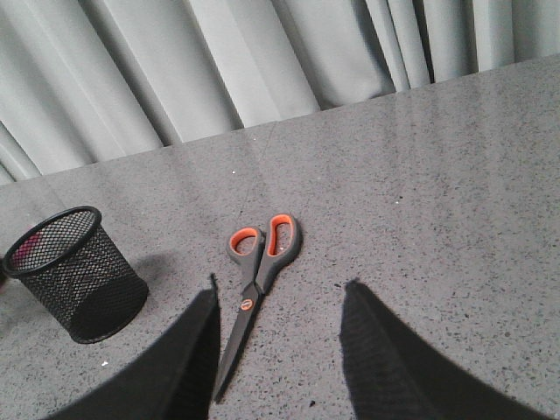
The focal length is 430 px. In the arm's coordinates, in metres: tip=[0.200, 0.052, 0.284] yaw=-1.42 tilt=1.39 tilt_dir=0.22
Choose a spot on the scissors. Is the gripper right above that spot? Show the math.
Scissors: pixel (261, 264)
Spot straight below the gripper: below the image
Gap right in the image ≈ -0.078 m
Gap up in the image ≈ 0.222 m
Image right, in the arm's axes = (cos(yaw), sin(yaw)) = (cos(-1.42), sin(-1.42)) = (0.150, -0.989)
Image up, in the arm's axes = (-sin(yaw), cos(yaw)) = (0.989, 0.150)
Move = gap right × image right + gap up × image up = -0.078 × (0.150, -0.989) + 0.222 × (0.989, 0.150) = (0.208, 0.110) m
New position = tip + move = (0.200, 0.052) + (0.208, 0.110) = (0.408, 0.162) m
Distance to move = √(0.208² + 0.110²) = 0.235 m
Lined up (within 0.02 m)? 0.235 ≥ 0.02, so no
